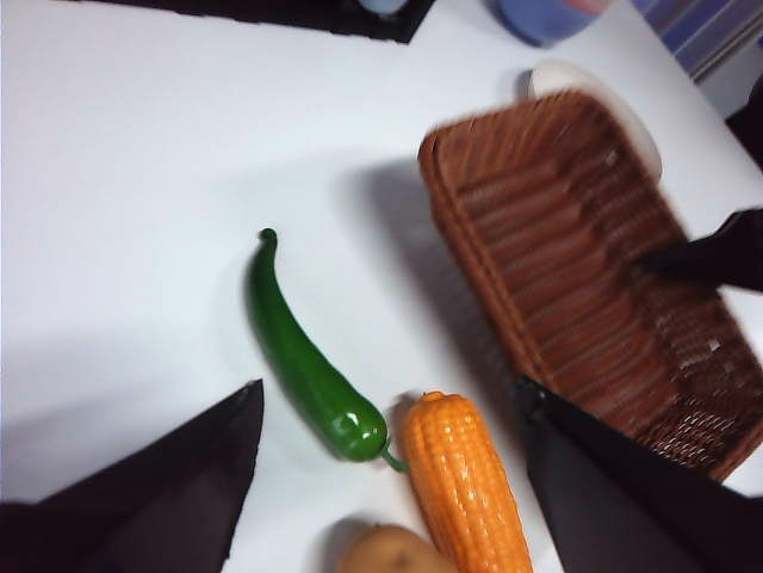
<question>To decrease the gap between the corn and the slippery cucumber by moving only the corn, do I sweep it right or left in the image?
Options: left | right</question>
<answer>left</answer>
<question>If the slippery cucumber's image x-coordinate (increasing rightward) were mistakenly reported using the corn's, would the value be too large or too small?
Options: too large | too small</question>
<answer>too large</answer>
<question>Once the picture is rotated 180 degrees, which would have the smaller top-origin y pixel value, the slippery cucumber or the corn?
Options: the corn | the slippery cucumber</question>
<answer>the corn</answer>
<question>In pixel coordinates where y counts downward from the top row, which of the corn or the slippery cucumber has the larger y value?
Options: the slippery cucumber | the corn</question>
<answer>the corn</answer>
